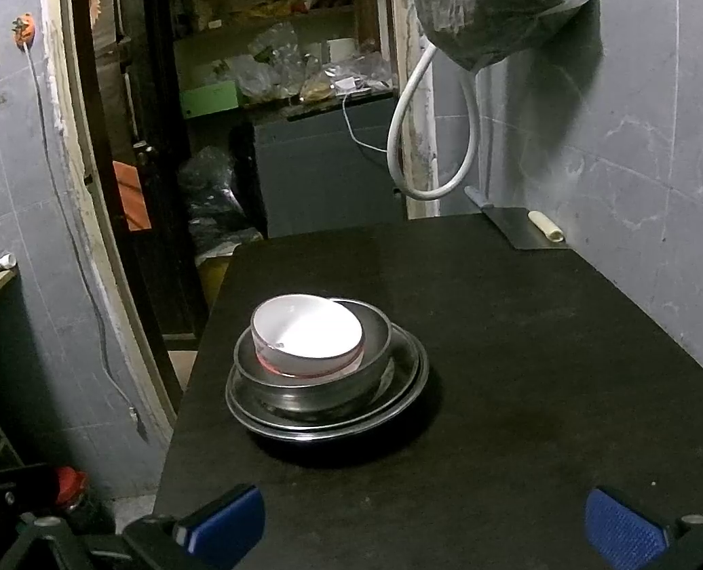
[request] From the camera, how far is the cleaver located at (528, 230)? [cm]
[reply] That's 71.5 cm.
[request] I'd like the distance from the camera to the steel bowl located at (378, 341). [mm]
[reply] The camera is 391 mm from the steel bowl located at (378, 341).
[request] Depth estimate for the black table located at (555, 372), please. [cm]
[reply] That's 40.9 cm.
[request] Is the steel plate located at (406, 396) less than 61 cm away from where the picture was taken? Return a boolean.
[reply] true
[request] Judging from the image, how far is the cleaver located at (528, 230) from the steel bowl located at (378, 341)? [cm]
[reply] About 42.2 cm apart.
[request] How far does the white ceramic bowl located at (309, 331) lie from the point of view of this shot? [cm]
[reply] Somewhere near 38.7 cm.
